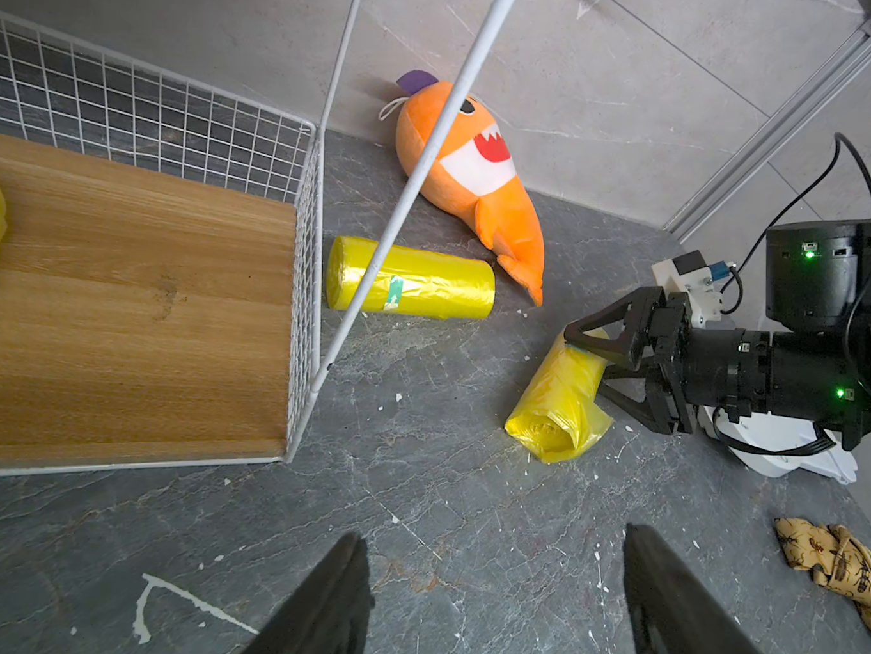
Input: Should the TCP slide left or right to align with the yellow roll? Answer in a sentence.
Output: The side of the gripper that the yellow roll is on is the right.
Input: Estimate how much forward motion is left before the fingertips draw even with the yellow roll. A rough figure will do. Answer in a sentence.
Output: In the pointing direction, the distance still to close between the jaws and the yellow roll is 19 cm.
